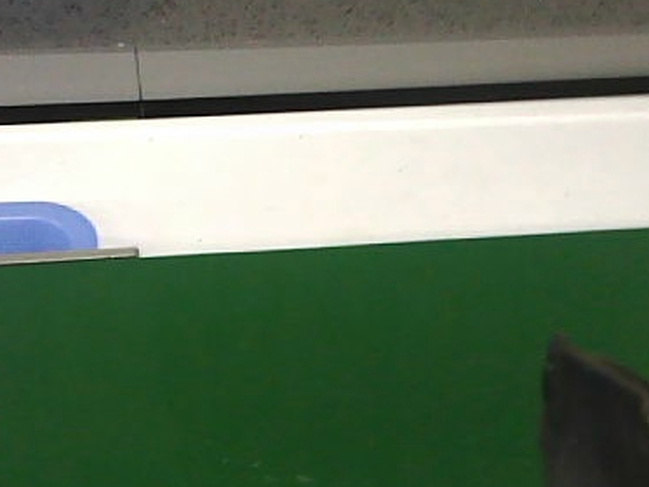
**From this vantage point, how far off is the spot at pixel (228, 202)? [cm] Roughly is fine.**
49cm

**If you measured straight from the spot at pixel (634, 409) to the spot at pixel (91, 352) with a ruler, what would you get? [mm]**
279mm

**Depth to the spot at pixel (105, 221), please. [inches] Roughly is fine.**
19in

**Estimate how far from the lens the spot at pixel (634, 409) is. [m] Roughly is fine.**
0.09m

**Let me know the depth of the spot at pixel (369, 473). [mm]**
308mm

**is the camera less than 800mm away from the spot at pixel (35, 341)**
Yes

